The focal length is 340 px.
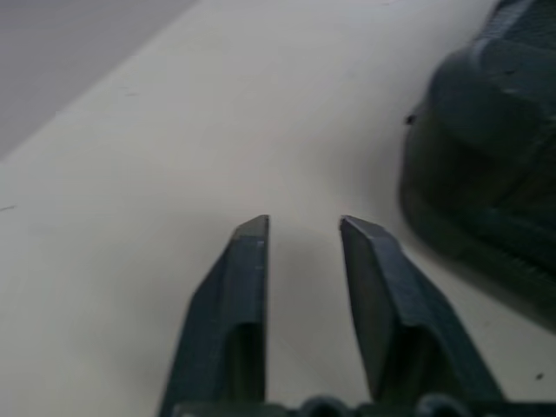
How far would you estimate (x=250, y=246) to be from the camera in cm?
7.5

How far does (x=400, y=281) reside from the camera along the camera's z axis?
2.66 inches

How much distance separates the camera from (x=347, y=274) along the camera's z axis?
3.58 inches

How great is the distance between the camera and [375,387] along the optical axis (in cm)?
7.3

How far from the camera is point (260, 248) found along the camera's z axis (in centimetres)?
7.5

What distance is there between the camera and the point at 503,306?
0.122 metres

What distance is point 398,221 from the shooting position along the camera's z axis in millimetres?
139
